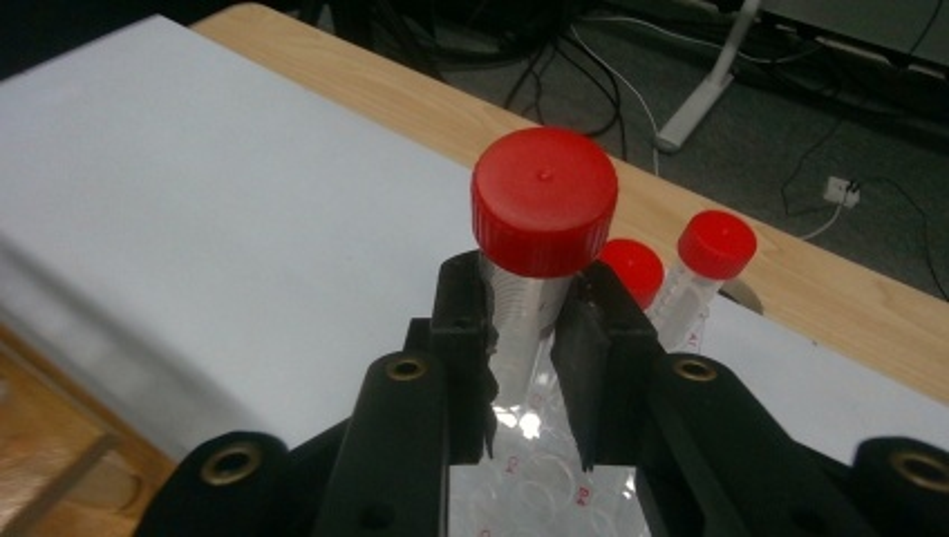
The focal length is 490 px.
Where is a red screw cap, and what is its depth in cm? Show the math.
Position in the image: (630, 258)
Opposite edges: (614, 239), (656, 291)
Apparent span = √((656 - 614)² + (291 - 239)²) = 67 px
Physical span ≈ 1.9 cm
Depth = focal length × physical span / apparent span = 490 × 1.9 / 67 = 13.9 cm
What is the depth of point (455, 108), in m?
0.420
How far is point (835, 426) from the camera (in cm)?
24.1
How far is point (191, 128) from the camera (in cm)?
36.4
